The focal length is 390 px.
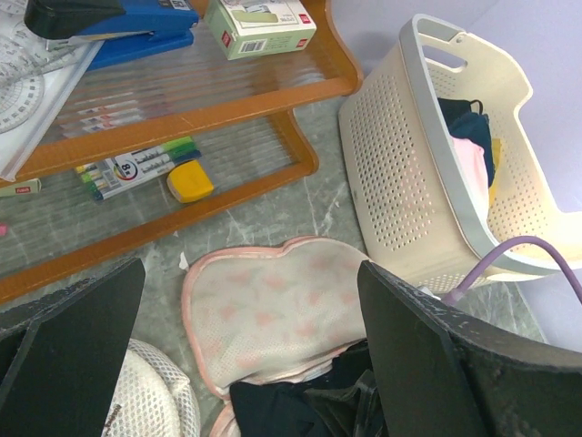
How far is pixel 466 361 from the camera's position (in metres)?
0.072

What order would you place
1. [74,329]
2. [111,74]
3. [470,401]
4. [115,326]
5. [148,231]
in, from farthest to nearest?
[148,231], [111,74], [115,326], [74,329], [470,401]

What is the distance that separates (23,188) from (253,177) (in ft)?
0.912

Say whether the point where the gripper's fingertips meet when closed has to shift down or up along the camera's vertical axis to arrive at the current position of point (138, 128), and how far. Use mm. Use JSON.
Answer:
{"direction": "up", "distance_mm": 90}

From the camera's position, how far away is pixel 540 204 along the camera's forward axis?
0.620m

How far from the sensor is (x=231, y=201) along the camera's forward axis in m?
0.486

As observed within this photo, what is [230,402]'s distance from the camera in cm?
40.8

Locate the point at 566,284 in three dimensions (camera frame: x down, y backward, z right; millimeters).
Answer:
(121, -745, 503)

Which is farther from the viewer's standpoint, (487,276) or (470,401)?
(487,276)

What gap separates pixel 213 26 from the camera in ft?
1.274

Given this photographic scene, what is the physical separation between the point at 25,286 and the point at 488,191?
2.215ft

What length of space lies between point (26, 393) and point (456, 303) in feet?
2.203

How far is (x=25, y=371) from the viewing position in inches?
2.90

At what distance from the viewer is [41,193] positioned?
1.295ft

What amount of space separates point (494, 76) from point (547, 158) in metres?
0.186

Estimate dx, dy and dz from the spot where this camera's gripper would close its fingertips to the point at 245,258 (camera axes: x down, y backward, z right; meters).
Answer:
(0.031, -0.341, -0.042)

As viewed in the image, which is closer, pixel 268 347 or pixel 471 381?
pixel 471 381

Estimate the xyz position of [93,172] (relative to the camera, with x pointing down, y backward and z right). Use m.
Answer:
(-0.049, -0.407, -0.212)

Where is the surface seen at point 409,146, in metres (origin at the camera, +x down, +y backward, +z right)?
(-0.093, -0.517, 0.152)

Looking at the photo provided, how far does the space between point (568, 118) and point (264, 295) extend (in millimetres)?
612

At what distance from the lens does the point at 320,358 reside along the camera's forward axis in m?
0.480

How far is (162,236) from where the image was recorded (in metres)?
0.431

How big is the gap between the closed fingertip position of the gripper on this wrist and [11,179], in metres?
0.197

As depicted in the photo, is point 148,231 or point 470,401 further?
point 148,231

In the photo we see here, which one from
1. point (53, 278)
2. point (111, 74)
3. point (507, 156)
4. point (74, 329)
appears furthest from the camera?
point (507, 156)

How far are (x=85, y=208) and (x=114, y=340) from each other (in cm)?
34.2

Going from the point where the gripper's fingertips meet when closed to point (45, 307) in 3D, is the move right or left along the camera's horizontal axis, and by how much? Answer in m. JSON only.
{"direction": "left", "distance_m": 0.043}
